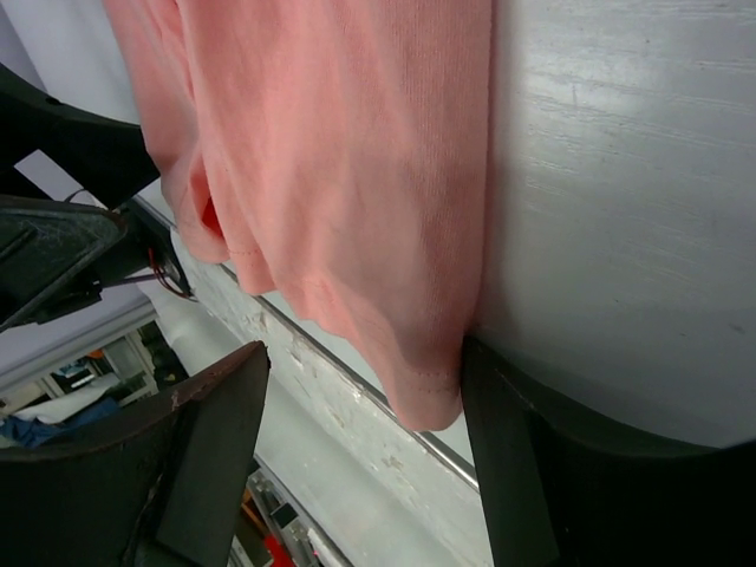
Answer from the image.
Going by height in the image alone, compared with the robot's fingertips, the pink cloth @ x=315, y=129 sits higher.
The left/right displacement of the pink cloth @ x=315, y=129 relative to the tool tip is 13 mm left.
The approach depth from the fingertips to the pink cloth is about 42 mm.
